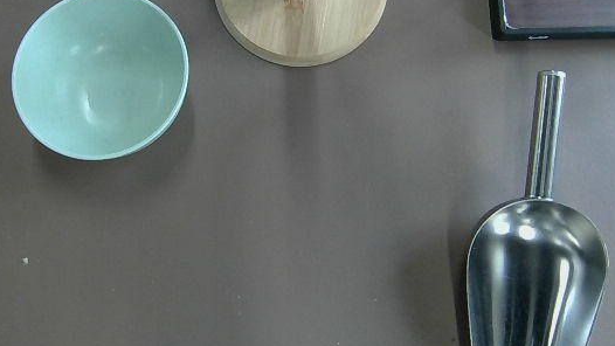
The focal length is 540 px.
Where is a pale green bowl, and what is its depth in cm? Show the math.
Location: (99, 64)
Opposite edges: (12, 74), (187, 74)
Apparent size = 187 - 12 = 175 px
Real size ~ 13.3 cm
Distance from the camera = focal length * real size / apparent size = 540 * 13.3 / 175 = 41.0 cm
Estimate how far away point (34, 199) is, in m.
0.448
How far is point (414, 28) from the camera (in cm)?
46.6
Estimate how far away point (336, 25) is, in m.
0.457
